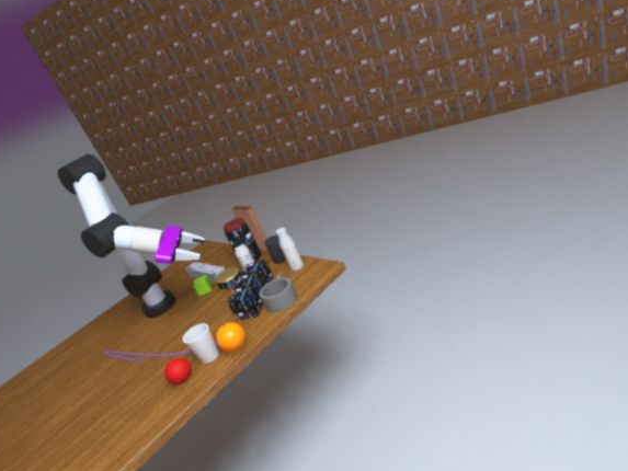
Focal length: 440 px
- which is nearer, the spot at (198, 335) or the spot at (173, 305)
Answer in JSON.
- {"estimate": "spot at (198, 335)"}
- Which is the far one, the cup seen at (203, 344) or the cylinder seen at (275, 250)? Answer in JSON.
- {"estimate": "cylinder"}
- The jar seen at (241, 233) vs the spot at (99, 193), which is nearer the lens? Answer in JSON.
- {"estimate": "spot at (99, 193)"}
